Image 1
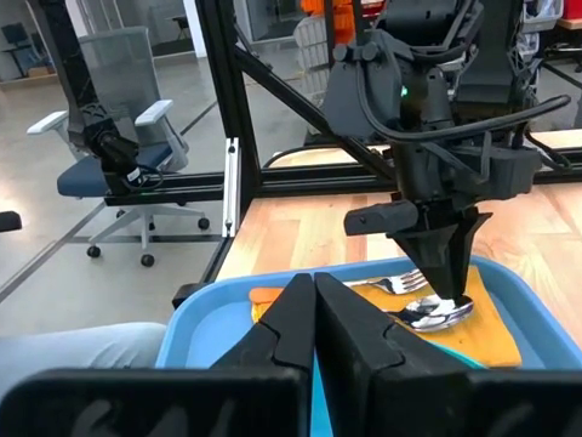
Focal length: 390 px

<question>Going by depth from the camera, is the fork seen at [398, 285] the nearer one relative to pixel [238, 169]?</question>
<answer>yes</answer>
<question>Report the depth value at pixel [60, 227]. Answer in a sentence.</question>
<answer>It's about 2.46 meters away.</answer>
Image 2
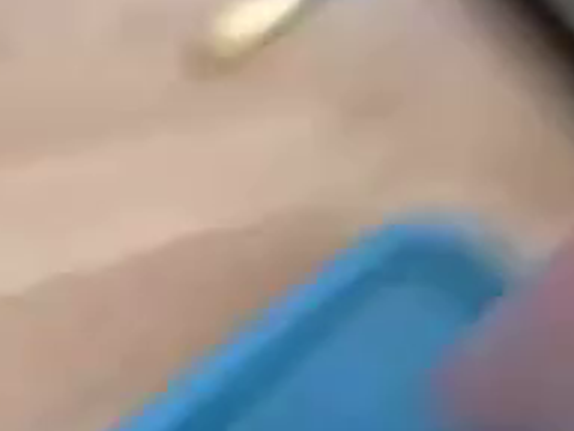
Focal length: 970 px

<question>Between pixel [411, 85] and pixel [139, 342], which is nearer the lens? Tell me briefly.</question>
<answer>pixel [139, 342]</answer>
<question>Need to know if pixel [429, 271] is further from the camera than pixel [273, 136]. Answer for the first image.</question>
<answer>no</answer>
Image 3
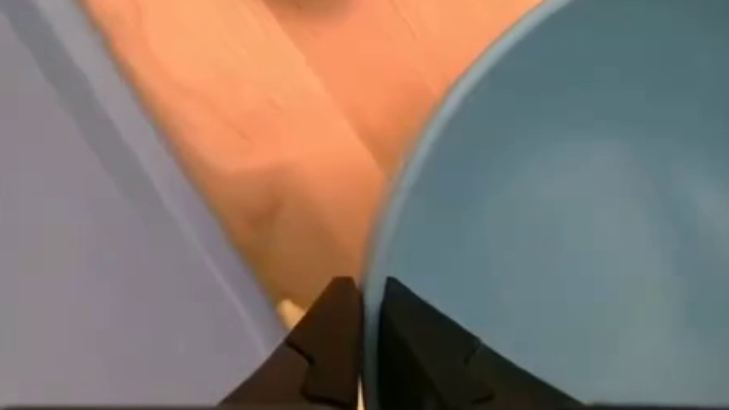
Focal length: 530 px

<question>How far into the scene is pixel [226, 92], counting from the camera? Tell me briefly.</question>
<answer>Roughly 0.17 meters from the viewpoint.</answer>
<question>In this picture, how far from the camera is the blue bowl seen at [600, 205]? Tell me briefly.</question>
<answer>0.14 meters or so.</answer>
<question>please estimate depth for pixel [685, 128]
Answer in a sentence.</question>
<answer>Its depth is about 0.14 meters.</answer>
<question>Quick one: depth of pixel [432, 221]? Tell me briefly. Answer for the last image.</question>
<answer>About 0.12 meters from the camera.</answer>
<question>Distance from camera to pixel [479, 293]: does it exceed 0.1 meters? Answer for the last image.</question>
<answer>yes</answer>
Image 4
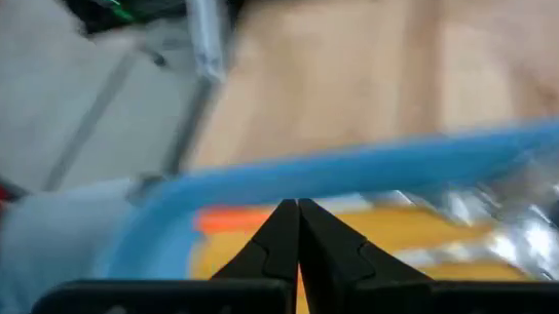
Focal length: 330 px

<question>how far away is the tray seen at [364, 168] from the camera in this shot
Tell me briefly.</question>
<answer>0.18 meters.</answer>
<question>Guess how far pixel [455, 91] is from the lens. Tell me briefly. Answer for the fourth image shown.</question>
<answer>Close to 0.21 meters.</answer>
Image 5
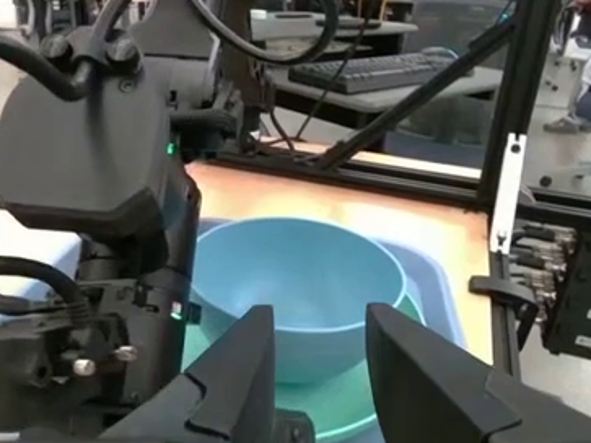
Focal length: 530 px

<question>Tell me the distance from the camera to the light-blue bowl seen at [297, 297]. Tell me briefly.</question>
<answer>0.39 meters, roughly.</answer>
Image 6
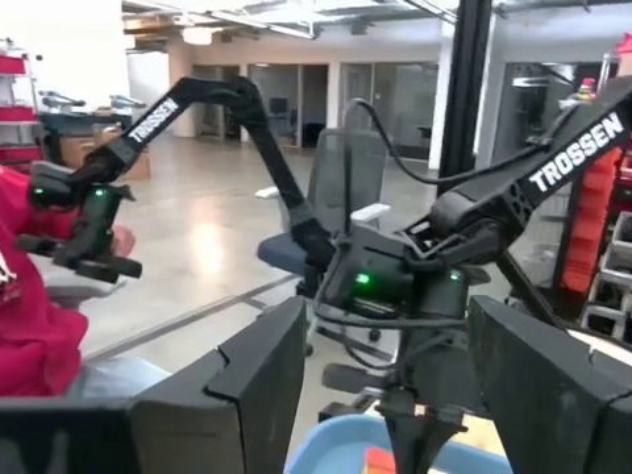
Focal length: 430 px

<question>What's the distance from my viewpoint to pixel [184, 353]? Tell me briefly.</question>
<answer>Approximately 2.08 meters.</answer>
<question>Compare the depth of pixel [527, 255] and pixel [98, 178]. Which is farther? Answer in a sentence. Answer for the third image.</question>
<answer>That's pixel [98, 178].</answer>
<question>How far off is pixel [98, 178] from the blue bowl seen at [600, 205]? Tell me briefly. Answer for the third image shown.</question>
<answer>Looks like 0.14 meters.</answer>
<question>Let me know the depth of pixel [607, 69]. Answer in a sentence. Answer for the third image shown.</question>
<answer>Pixel [607, 69] sits about 0.12 meters away.</answer>
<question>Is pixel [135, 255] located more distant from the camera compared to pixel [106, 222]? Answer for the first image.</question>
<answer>no</answer>
